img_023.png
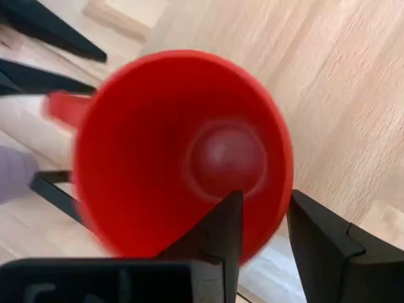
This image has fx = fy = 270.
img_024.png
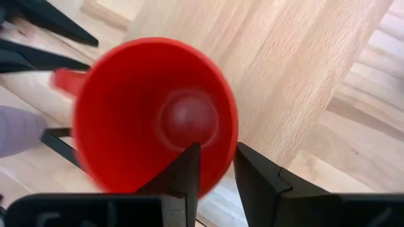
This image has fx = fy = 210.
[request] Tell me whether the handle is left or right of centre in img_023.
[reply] left
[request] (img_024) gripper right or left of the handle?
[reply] right
